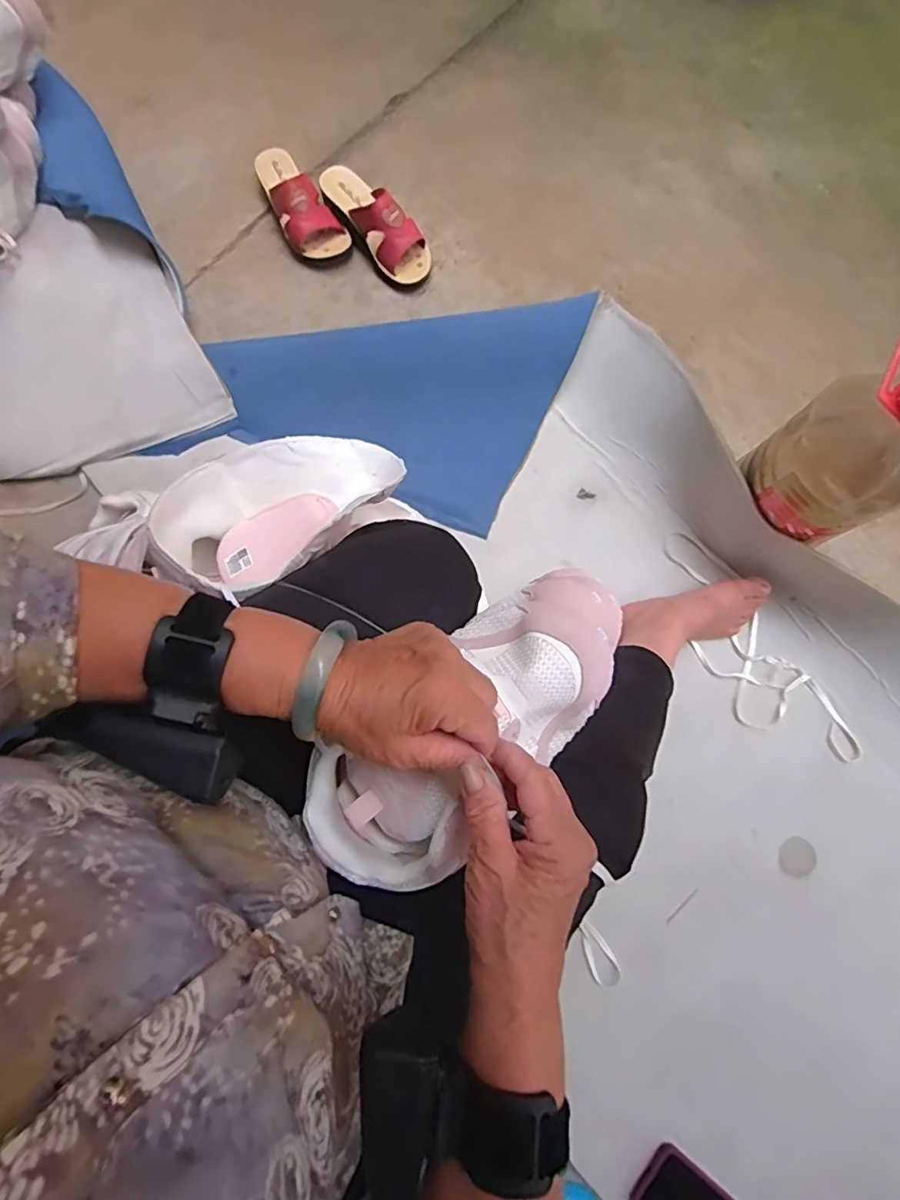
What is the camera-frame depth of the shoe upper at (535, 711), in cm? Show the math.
Edge pixels: (319, 859), (621, 607)
Actual span across the view: about 27.4 cm
Span in the image = sqrt((621 - 319)^2 + (859 - 607)^2) = 393 px
Focal length: about 550 px
Depth = focal length * actual span / span in the image = 550 * 27.4 / 393 = 38.3 cm
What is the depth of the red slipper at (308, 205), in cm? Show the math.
Edge pixels: (260, 152), (335, 259)
Actual span across the view: about 21.0 cm
Span in the image = sqrt((335 - 260)^2 + (259 - 152)^2) = 131 px
Depth = focal length * actual span / span in the image = 550 * 21.0 / 131 = 88.2 cm
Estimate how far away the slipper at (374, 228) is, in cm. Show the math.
Edge pixels: (335, 165), (423, 282)
Actual span across the view: about 23.1 cm
Span in the image = sqrt((423 - 335)^2 + (282 - 165)^2) = 146 px
Depth = focal length * actual span / span in the image = 550 * 23.1 / 146 = 87.0 cm
